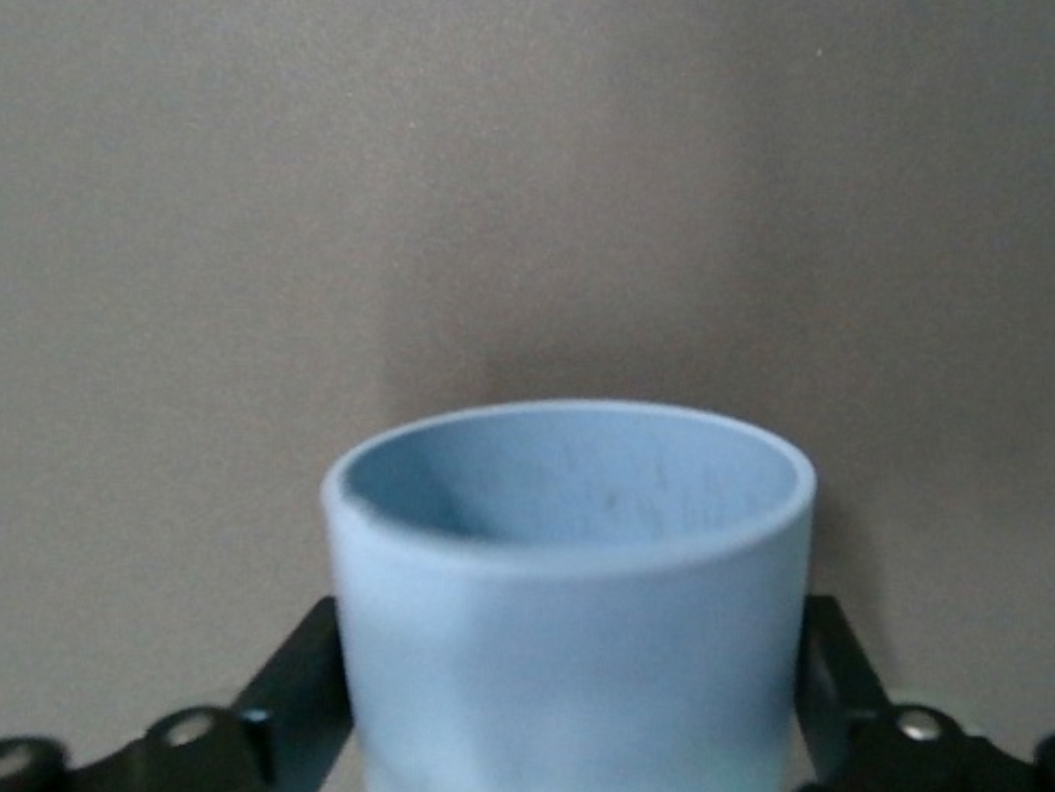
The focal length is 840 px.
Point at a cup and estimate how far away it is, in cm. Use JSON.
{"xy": [570, 579], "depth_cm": 10.6}
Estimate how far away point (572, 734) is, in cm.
11.0
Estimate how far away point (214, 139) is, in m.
0.20
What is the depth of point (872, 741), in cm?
10.6
